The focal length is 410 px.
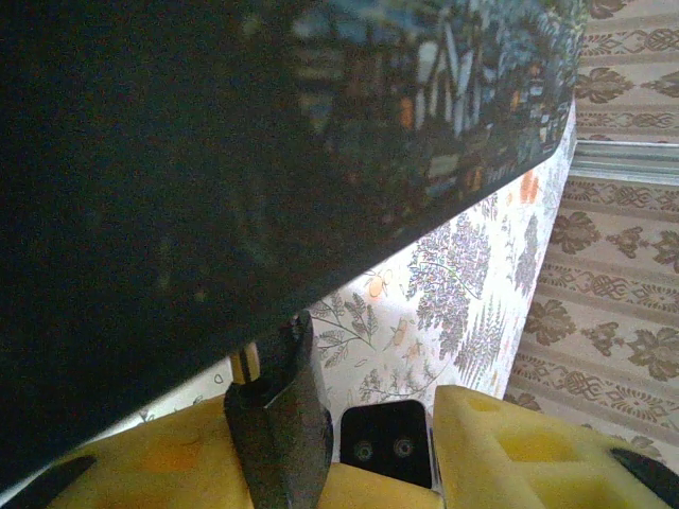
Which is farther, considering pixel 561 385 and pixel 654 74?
pixel 561 385

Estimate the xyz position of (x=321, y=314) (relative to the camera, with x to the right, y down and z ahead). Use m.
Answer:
(-0.008, 0.024, 0.165)

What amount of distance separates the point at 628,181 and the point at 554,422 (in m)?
0.67

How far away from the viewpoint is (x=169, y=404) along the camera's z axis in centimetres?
11.5

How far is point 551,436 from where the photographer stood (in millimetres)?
69

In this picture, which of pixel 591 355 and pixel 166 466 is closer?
pixel 166 466

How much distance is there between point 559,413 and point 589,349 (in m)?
0.10

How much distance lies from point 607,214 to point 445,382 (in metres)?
0.45

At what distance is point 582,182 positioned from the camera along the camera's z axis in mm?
635

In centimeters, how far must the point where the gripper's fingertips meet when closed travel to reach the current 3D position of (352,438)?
10.4

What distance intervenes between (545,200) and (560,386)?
26.1 centimetres

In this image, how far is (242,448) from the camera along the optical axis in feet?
0.22

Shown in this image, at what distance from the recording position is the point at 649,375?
1.709ft

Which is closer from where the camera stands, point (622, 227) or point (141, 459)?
point (141, 459)

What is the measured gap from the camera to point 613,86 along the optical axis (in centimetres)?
49.4

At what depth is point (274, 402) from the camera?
0.07 m

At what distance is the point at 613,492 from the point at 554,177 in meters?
0.52

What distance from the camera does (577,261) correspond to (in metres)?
0.60

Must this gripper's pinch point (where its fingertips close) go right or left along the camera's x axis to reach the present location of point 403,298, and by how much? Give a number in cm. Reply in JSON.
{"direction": "right", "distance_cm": 3.1}

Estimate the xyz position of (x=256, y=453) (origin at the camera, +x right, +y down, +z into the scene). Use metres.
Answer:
(-0.014, 0.033, 0.068)

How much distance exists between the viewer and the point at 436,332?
0.28 meters

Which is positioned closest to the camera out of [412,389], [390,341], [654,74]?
[390,341]

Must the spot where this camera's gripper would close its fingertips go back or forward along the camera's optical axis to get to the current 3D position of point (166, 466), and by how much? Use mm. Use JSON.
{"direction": "back", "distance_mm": 30}

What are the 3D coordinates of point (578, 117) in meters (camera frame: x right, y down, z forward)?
(0.326, -0.191, 0.567)

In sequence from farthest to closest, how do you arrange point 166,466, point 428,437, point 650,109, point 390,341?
point 650,109 > point 390,341 > point 428,437 > point 166,466

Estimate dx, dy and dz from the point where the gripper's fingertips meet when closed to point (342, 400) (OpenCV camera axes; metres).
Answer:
(-0.002, 0.034, 0.101)

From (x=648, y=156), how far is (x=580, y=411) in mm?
366
